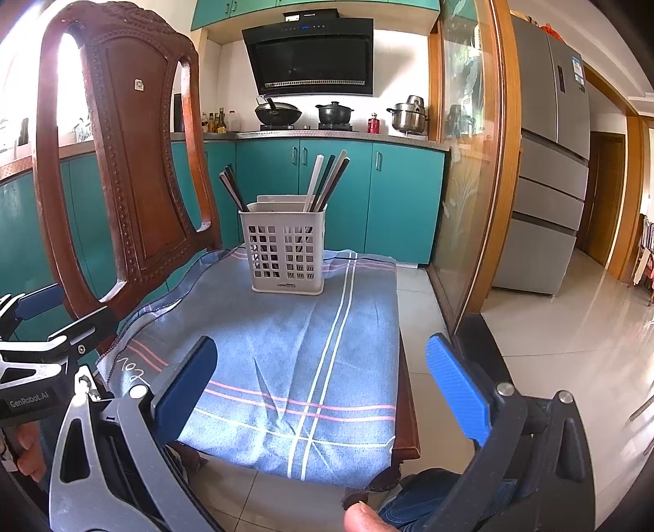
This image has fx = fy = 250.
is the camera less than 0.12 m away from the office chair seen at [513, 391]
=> There isn't an office chair in this view.
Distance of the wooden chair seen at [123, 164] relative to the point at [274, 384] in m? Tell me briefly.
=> Just about 0.381 m.
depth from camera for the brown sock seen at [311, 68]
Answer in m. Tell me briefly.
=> This image doesn't seem to have a brown sock in it.
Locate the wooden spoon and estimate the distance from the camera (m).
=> No wooden spoon in view, so I can't say.
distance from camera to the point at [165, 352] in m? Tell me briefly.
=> The depth is 0.292 m.
